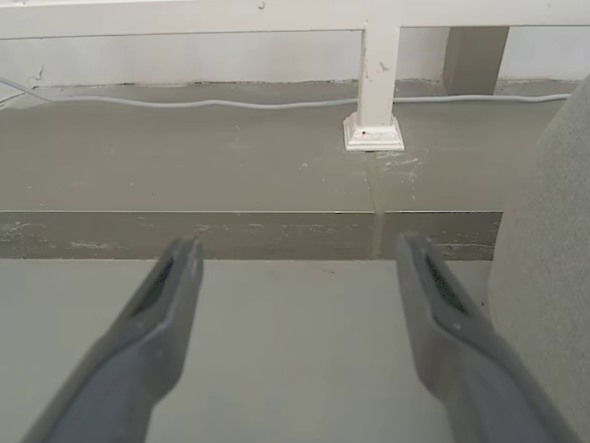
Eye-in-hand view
In this image, the depth of the spot at (x=172, y=416) is roughly 43.4 cm.
From the viewpoint of this photo, the spot at (x=522, y=32) is 72.9 cm away.
The camera sees the spot at (x=307, y=292) at a depth of 53.6 cm.
Comparing how far the spot at (x=534, y=109) and the spot at (x=362, y=161) are from the camera, the farther is the spot at (x=534, y=109).
Judging by eye, the spot at (x=0, y=114) is 73.5 cm from the camera.
